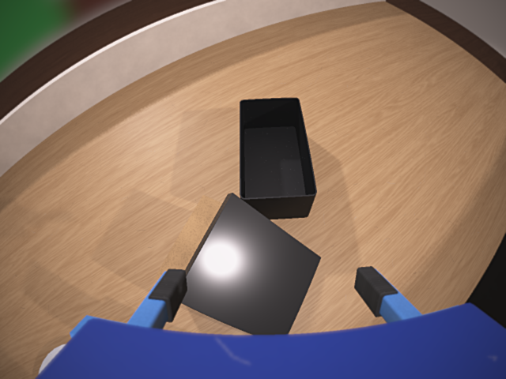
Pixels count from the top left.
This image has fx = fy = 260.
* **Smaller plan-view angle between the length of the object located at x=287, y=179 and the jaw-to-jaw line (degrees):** 88
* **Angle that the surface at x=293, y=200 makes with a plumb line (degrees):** 1
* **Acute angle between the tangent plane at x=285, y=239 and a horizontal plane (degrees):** 38
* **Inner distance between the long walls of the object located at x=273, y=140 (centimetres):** 8.9
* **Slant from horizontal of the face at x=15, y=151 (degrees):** 90
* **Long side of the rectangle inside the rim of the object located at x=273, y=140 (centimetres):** 16.7
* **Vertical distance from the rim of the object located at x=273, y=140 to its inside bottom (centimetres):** 6.7
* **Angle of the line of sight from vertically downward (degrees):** 28
